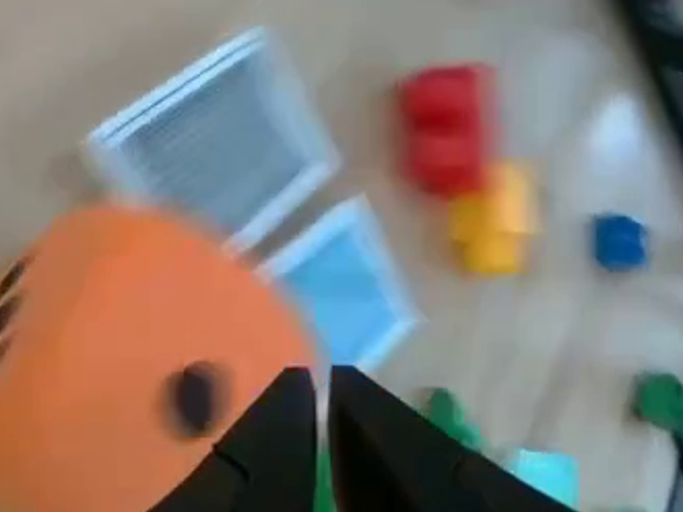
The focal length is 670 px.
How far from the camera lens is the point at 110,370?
13.8 centimetres

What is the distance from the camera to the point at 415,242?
34.7 centimetres

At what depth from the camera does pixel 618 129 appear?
0.547 m

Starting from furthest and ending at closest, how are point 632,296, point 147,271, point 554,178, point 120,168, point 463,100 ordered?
point 632,296, point 554,178, point 463,100, point 120,168, point 147,271

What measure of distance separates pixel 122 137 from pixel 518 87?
302mm

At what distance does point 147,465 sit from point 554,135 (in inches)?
15.67

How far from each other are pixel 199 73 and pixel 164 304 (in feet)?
0.390

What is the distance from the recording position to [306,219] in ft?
0.963

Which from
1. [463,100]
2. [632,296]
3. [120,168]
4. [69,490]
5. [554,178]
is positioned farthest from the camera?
[632,296]

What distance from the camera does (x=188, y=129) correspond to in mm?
235

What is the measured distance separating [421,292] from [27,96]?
0.688ft

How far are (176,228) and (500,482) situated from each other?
11.0cm

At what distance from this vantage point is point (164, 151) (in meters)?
0.226

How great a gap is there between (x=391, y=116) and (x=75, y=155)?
6.88 inches

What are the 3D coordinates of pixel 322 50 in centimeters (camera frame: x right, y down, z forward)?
(-1.0, -9.6, 31.7)

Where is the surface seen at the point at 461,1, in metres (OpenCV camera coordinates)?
(0.069, -0.150, 0.410)

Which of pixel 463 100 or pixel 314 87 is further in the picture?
pixel 463 100

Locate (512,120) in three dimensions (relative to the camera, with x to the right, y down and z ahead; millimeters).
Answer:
(104, -84, 433)

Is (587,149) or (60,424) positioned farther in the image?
(587,149)

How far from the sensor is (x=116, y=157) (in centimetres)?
21.1

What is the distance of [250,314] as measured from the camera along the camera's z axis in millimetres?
166

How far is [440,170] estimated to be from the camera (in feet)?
1.110

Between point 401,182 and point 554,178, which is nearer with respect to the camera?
point 401,182
